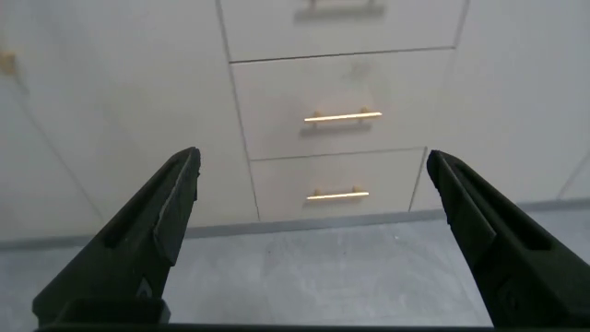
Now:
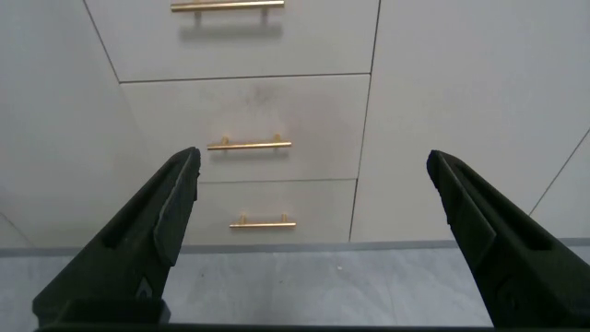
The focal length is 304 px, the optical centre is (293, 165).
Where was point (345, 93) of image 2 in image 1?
[429, 65]
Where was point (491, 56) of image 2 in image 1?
[559, 26]
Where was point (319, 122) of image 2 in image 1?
[402, 93]
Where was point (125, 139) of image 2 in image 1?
[227, 117]
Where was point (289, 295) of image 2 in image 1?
[365, 259]
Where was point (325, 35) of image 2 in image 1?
[422, 13]
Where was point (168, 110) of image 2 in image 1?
[272, 87]
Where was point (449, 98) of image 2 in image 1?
[517, 66]
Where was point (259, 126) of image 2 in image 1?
[350, 100]
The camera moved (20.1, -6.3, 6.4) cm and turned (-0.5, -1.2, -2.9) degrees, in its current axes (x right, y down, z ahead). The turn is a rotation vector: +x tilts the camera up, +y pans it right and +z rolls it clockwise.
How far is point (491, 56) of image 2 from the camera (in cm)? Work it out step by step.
Match in image 1: (559, 26)
Lens distortion: small
With the camera's turn undone = (559, 26) rotated by (0.5, 1.2, 2.9) degrees = (579, 34)
Shift in x = 579 - 491 = 88 px
Pixels from centre = 579 - 293 = 286 px
Depth = (focal length · move right - pixels from centre · move ahead) / shift = (304 · 20.1 - 286 · 6.4) / 88 = (6110.4 - 1830.4) / 88 = 4280 / 88 = 48.6 cm
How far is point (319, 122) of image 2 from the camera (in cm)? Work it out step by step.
Match in image 1: (402, 93)
Lens distortion: small
With the camera's turn undone = (402, 93) rotated by (0.5, 1.2, 2.9) degrees = (413, 95)
Shift in x = 413 - 319 = 94 px
Pixels from centre = 413 - 293 = 120 px
Depth = (focal length · move right - pixels from centre · move ahead) / shift = (304 · 20.1 - 120 · 6.4) / 94 = (6110.4 - 768) / 94 = 5342.4 / 94 = 56.8 cm
